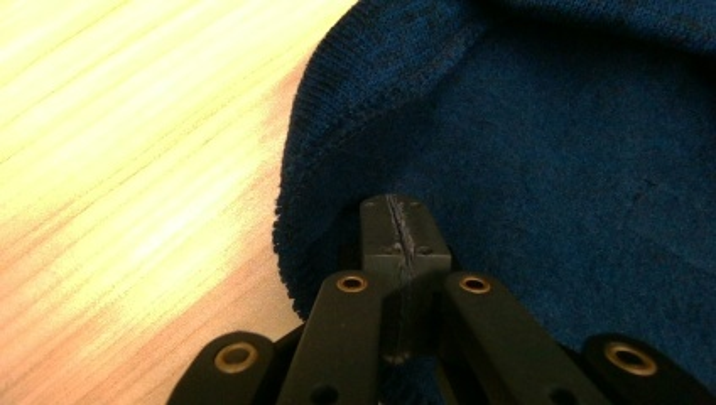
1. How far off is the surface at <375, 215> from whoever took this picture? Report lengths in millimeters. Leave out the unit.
90
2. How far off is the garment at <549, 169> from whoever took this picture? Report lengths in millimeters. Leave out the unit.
106
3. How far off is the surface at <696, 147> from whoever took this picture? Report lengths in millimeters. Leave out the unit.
111
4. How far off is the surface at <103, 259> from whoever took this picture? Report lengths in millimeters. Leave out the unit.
110
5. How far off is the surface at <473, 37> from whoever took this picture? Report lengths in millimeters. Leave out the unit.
110
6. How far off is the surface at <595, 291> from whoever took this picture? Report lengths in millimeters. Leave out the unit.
100
